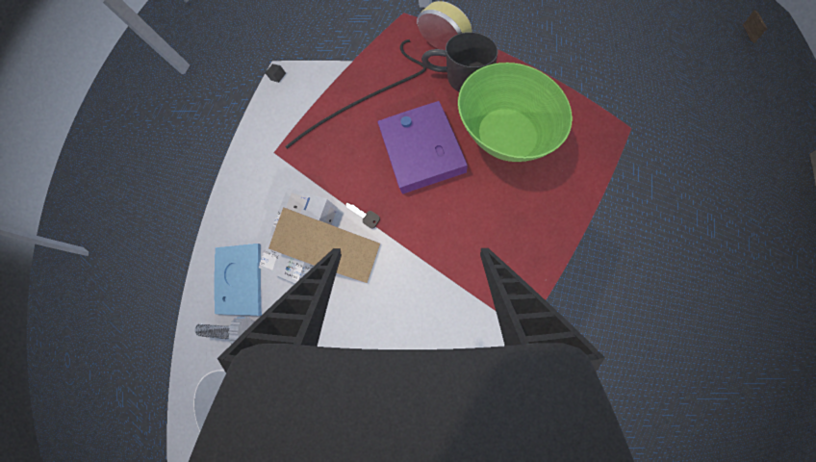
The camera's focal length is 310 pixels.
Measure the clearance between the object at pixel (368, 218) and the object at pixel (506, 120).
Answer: About 0.15 m
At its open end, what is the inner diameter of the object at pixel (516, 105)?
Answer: About 0.14 m
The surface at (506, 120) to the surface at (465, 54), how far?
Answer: About 0.13 m
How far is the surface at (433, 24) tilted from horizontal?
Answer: About 90 deg
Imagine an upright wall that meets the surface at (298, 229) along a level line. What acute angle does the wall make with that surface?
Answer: About 62 deg
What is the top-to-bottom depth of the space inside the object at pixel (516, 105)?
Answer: About 0.07 m
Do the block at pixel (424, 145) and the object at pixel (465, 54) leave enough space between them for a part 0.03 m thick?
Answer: Yes
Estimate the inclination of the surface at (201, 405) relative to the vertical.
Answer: About 3 deg
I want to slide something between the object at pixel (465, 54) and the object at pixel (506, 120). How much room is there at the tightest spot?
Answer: About 0.01 m
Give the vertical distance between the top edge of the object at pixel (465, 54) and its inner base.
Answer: About 0.06 m
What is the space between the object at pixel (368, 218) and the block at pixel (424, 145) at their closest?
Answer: About 0.04 m
